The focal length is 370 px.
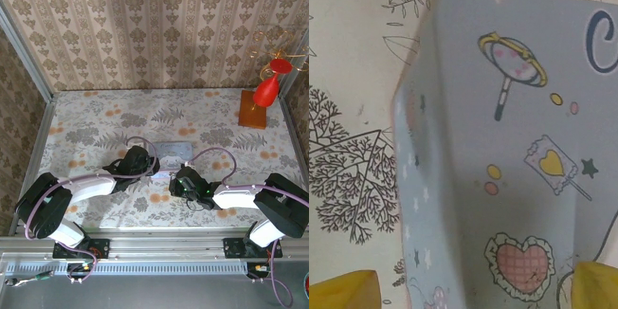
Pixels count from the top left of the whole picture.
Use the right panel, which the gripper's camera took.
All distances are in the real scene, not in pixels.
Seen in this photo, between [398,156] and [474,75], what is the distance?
0.067m

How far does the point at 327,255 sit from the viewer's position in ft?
0.465

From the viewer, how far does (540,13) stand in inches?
4.26

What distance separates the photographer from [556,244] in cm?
9.7

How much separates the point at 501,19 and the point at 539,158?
41 mm

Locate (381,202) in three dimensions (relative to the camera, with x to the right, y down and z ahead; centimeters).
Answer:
(-3.4, 2.0, 15.4)

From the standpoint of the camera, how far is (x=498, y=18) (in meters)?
0.103

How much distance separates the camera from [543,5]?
0.109 metres

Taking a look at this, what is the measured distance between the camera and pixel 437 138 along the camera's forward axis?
103 millimetres

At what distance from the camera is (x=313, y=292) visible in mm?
79

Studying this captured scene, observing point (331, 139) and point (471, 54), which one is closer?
point (471, 54)

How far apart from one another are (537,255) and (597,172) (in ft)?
0.100

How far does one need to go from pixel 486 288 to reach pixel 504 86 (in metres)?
0.052

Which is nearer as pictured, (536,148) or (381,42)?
(536,148)

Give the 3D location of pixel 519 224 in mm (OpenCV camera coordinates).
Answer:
(14, 18, 95)

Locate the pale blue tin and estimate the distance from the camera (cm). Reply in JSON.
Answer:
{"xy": [590, 141], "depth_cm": 10.7}

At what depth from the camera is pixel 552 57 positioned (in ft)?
0.352

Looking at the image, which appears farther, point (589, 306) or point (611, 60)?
point (611, 60)
